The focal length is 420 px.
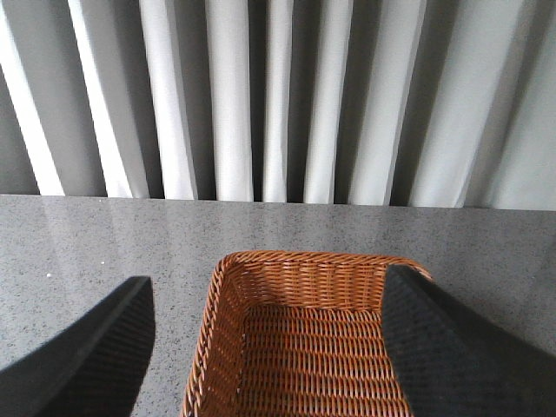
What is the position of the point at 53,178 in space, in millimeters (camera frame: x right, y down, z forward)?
(-370, -18, 707)

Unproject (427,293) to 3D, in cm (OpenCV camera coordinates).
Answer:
(3.3, 2.3, 9.4)

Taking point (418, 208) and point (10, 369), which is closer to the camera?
point (10, 369)

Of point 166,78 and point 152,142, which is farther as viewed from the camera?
point 152,142

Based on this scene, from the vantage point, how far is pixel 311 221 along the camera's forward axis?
0.680 metres

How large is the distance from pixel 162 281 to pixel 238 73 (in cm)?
30.7

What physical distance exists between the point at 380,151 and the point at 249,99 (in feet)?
0.713

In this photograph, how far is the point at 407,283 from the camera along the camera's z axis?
0.099 m

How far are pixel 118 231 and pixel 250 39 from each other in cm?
34.4

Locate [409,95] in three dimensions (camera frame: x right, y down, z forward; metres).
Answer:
(0.198, -0.141, 0.645)

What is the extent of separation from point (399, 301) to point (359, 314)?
1.370 feet

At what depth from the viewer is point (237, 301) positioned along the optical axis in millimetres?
491

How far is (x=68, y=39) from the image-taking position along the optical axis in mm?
634

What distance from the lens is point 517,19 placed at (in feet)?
1.795

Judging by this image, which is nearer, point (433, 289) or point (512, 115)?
point (433, 289)

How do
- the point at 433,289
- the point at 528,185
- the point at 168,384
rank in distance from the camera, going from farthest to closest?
the point at 528,185, the point at 168,384, the point at 433,289

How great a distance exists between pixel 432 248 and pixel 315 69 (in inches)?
12.28

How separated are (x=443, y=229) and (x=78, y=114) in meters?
0.607

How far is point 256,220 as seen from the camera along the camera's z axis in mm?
680

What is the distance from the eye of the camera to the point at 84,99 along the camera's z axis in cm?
67.9

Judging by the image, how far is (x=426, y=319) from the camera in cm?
8.9

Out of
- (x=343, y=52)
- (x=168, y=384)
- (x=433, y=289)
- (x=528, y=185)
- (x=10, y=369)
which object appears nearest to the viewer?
(x=10, y=369)

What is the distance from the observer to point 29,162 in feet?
2.389
